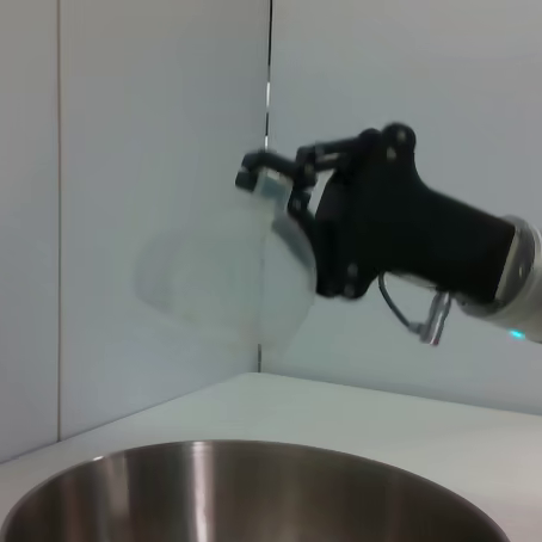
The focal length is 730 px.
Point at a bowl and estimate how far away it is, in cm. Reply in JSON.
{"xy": [260, 503], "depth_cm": 41.1}
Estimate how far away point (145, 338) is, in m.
0.81
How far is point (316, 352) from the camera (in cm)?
100.0
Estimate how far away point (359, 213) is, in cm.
40.0
